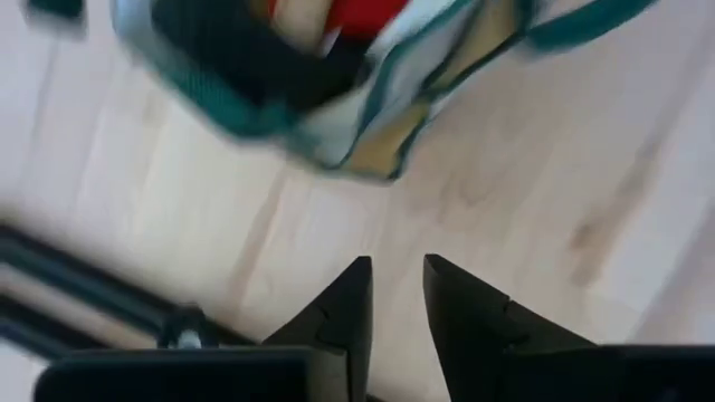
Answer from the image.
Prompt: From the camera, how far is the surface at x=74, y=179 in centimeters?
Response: Estimated at 25.0 centimetres.

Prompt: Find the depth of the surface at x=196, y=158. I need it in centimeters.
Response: 23.6 centimetres.

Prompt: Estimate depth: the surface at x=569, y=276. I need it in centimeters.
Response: Looks like 21.8 centimetres.

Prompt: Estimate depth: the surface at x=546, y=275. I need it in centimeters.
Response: It's roughly 21.9 centimetres from the lens.

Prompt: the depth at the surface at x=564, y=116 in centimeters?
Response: 20.4 centimetres, roughly.

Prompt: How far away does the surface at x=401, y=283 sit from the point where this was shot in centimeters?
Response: I'd estimate 23.1 centimetres.

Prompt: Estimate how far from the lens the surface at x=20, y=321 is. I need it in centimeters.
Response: Approximately 26.4 centimetres.

